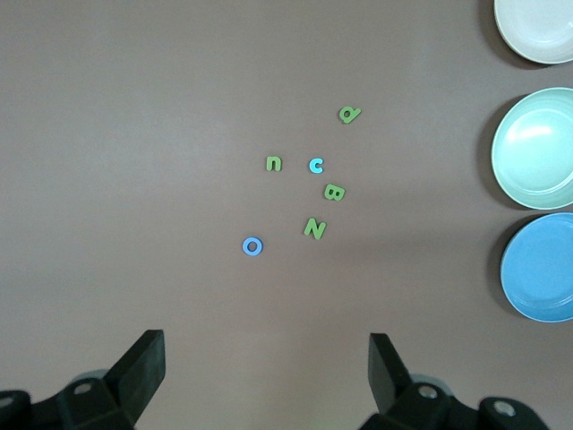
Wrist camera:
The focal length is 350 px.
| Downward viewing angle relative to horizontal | 82 deg |
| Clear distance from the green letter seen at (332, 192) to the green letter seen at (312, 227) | 4.0 cm |
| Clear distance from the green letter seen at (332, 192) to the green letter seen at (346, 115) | 10.2 cm |
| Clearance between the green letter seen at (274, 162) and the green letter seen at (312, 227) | 9.8 cm |
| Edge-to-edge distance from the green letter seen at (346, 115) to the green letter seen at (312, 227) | 16.6 cm |
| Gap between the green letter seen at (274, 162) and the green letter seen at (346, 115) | 12.0 cm |
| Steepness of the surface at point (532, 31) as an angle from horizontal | 3 deg |
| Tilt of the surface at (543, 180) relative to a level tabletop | 1 deg |
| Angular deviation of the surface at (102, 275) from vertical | 90 deg |
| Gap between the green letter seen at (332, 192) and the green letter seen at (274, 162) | 8.3 cm |
